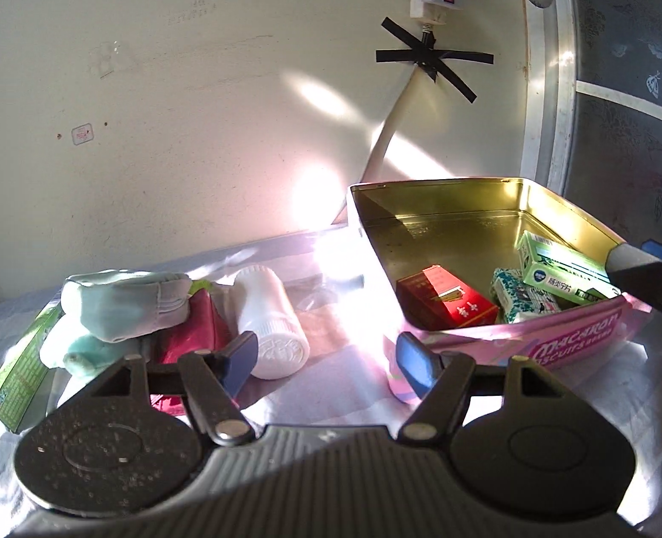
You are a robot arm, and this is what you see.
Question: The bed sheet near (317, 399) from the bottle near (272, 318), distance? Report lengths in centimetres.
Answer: ~7.0cm.

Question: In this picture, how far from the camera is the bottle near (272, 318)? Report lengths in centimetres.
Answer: ~23.4cm.

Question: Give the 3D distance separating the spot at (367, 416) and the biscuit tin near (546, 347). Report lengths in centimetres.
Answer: ~14.4cm.

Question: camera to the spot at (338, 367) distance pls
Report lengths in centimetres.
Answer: ~25.1cm.

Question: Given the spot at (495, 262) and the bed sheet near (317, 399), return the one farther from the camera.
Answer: The spot at (495, 262).

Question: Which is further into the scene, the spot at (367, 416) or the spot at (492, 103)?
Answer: The spot at (492, 103).

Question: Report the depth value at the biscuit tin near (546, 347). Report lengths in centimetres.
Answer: ~19.3cm.

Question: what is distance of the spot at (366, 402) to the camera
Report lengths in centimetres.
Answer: ~22.0cm.

